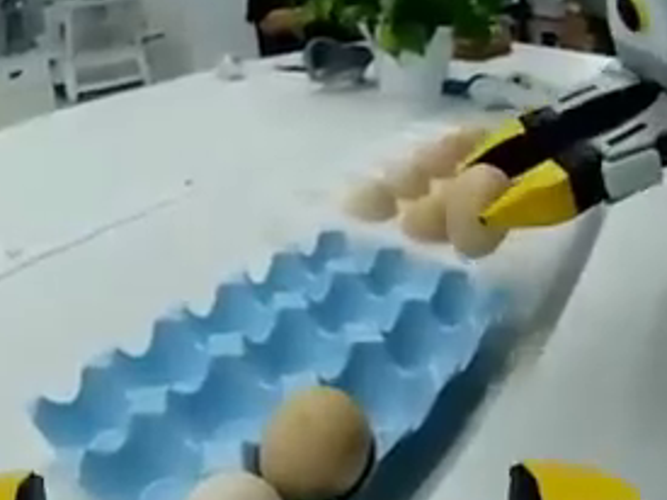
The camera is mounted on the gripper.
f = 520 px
* **depth gap the spot at (593,10) vs the spot at (185,61):** 92.7 inches
* **the spot at (660,469) depth value:** 8.0 inches
* **foreground pick, the spot at (648,149) vs the spot at (311,413):** The spot at (311,413)
* **estimated depth of the spot at (580,229):** 16.9 inches
* **distance from camera to the spot at (631,309):** 12.7 inches
